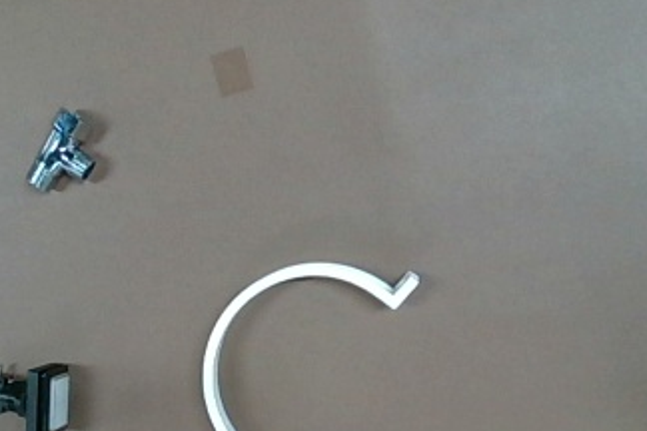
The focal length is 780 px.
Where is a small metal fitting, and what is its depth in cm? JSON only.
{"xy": [60, 156], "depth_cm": 53.8}
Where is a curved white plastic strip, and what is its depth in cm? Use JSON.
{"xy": [394, 296], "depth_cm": 52.9}
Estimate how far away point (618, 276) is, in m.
0.538
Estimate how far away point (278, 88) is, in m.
0.536
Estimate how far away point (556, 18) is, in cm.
51.9
